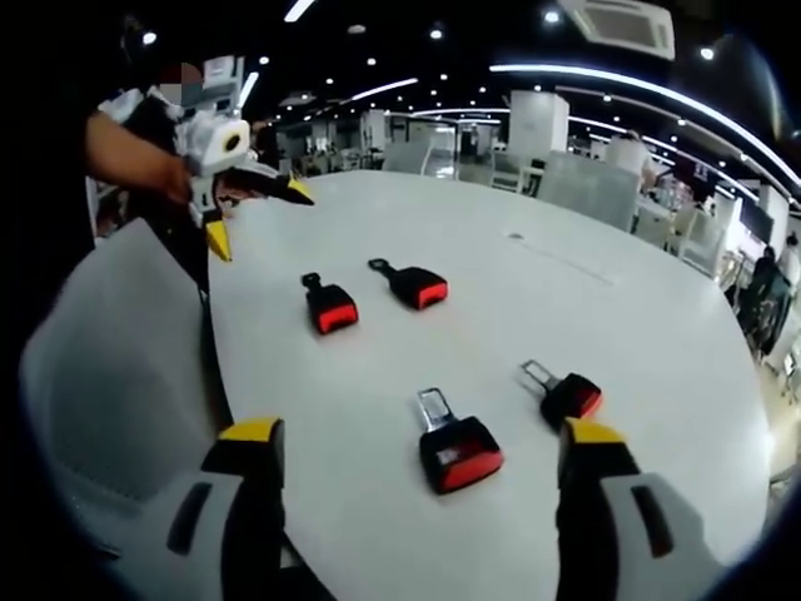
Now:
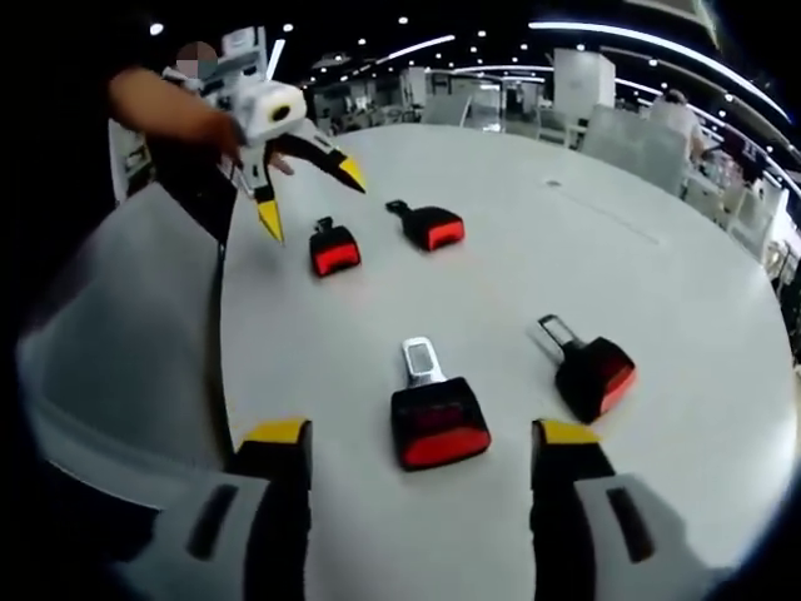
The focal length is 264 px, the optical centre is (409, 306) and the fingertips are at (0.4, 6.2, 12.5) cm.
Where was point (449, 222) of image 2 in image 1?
[436, 283]
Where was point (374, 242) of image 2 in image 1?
[366, 301]
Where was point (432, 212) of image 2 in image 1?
[416, 273]
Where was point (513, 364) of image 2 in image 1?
[505, 403]
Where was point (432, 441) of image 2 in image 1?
[459, 467]
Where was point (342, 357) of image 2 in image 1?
[360, 408]
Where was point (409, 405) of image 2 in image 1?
[437, 441]
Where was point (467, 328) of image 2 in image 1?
[464, 377]
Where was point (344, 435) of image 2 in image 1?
[380, 473]
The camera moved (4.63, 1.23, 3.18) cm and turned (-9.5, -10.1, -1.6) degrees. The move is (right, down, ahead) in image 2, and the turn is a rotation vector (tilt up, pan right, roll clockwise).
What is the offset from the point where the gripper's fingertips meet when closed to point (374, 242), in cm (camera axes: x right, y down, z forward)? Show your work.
Match in image 1: (366, 301)
Lens distortion: small
With the camera's turn undone = (366, 301) rotated by (9.5, 10.1, 1.6) degrees = (413, 256)
Shift in x = 413 − 374 = 39 px
Pixels from centre = 413 − 409 = 4 px
Depth = (focal length × move right − pixels from centre × move ahead) / shift = (264 × 4.63 − 4 × 3.18) / 39 = (1222.32 − 12.72) / 39 = 1209.6 / 39 = 31.0 cm
Right of the camera ≈ -4.1 cm
Down from the camera ≈ -7.7 cm
Offset = (right, down, depth) − fingertips = (-4.1, -7.7, 31.0) − (0.4, 6.2, 12.5) = (-4.5, -13.9, 18.5) cm
Would closing now pinch that exact spot? no
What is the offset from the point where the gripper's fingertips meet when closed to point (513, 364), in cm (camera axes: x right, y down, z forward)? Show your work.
Match in image 1: (505, 403)
Lens distortion: too large to triangulate
Depth ≈ 17.4 cm
Right of the camera ≈ 7.4 cm
Down from the camera ≈ 4.2 cm
Offset = (right, down, depth) − fingertips = (7.4, 4.2, 17.4) − (0.4, 6.2, 12.5) = (7.0, -2.0, 4.9) cm
Would closing now pinch that exact spot? no
